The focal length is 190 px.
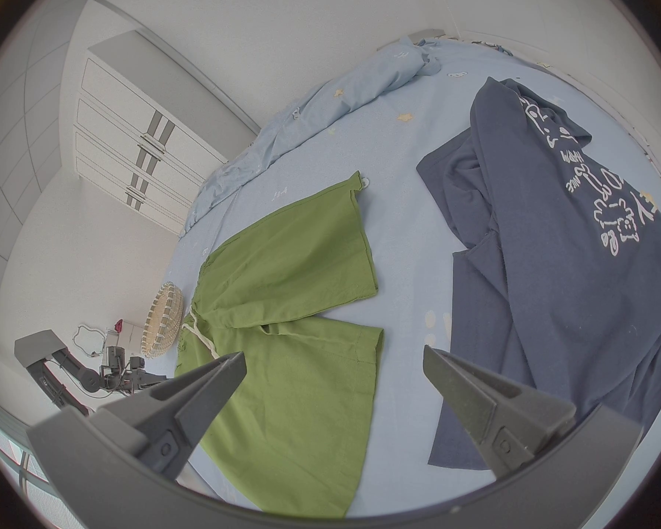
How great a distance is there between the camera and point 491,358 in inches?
4.67

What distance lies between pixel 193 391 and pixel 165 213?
2.48 metres

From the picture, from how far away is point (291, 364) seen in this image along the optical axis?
0.725ft

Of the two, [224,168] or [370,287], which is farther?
[224,168]

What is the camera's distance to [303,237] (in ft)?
0.90

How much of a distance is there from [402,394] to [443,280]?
11.5cm

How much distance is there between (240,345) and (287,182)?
0.39 m

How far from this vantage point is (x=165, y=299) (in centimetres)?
59.5

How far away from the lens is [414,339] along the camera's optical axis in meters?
0.17

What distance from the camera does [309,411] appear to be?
18.3cm

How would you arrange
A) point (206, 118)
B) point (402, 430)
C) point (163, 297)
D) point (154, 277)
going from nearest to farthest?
point (402, 430) < point (163, 297) < point (206, 118) < point (154, 277)

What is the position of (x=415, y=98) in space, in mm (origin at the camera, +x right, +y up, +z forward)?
(196, 376, 325)

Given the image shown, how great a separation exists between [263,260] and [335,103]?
50.4 cm

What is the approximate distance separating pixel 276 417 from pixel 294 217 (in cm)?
31.7

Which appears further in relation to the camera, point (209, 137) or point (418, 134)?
point (209, 137)

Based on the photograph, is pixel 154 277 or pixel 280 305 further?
pixel 154 277

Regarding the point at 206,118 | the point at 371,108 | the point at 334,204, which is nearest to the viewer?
the point at 334,204

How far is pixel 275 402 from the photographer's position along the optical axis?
0.681 ft

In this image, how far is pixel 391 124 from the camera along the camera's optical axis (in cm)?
32.8

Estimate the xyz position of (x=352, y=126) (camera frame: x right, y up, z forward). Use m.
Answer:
(0.056, 0.346, 0.415)

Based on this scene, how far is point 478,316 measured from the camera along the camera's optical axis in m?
0.14

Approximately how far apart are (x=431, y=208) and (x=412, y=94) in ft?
1.22

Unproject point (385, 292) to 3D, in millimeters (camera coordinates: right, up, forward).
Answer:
(60, -30, 202)
